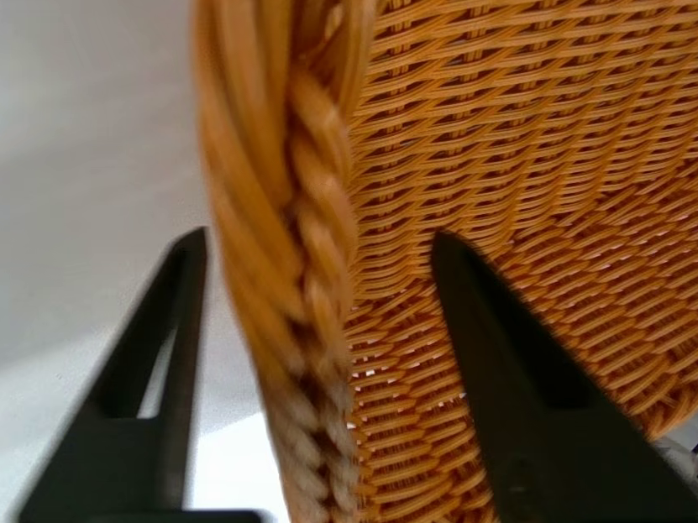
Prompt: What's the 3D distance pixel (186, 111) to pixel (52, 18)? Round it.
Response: approx. 4 cm

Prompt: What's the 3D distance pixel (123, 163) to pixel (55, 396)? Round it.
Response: approx. 9 cm

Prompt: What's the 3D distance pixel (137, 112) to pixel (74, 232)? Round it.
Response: approx. 4 cm

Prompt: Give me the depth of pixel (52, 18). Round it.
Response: approx. 11 cm

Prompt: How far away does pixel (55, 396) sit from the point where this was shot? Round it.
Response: approx. 18 cm

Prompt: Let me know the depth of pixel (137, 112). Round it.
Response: approx. 13 cm

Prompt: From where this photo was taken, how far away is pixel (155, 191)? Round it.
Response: approx. 15 cm

